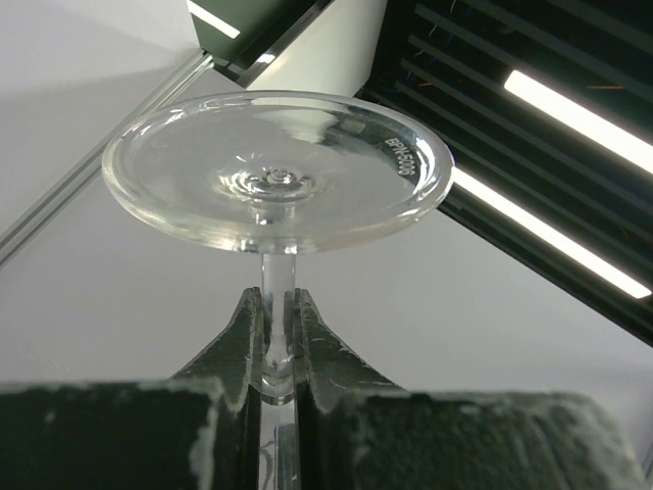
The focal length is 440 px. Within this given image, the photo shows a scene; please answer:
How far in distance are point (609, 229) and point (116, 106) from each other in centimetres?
215.8

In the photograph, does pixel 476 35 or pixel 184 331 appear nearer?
pixel 184 331

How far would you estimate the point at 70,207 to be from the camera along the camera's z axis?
759mm

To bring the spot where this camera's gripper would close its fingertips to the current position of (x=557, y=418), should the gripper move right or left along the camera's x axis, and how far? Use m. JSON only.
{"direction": "right", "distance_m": 0.031}

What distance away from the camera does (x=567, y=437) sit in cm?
3.3

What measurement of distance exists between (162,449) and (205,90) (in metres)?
0.883

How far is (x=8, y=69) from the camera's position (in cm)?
56.6

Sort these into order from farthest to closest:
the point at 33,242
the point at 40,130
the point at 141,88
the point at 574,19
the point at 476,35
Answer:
the point at 476,35 > the point at 574,19 > the point at 141,88 > the point at 33,242 > the point at 40,130

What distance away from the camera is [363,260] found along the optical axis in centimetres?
75.2

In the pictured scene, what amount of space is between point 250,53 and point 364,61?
74.8 cm

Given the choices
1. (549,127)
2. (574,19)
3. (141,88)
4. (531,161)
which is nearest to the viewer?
(141,88)

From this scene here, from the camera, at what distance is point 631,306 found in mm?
2389

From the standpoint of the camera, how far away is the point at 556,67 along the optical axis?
1.659 metres

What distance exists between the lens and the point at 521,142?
203.2 cm

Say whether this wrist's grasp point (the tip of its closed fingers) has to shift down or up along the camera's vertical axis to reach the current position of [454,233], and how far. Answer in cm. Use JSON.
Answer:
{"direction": "up", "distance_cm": 3.9}

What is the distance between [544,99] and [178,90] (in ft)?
4.769

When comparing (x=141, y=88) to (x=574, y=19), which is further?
(x=574, y=19)

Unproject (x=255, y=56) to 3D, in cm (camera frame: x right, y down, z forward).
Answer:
(-21.1, -55.5, 128.5)

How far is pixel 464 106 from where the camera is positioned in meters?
2.055

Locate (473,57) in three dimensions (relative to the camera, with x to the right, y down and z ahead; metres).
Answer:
(0.582, -0.746, 1.800)

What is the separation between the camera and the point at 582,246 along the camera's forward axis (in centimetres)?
229.2

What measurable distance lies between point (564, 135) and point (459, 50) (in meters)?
0.555

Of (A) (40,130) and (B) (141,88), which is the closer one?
(A) (40,130)

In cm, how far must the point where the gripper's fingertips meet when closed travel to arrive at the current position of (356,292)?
59.0

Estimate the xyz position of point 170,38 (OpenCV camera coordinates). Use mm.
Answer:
(-286, -378, 784)

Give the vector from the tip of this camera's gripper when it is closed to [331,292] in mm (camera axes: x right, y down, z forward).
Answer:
(20, 59, 580)

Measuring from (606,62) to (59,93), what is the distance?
65.91 inches
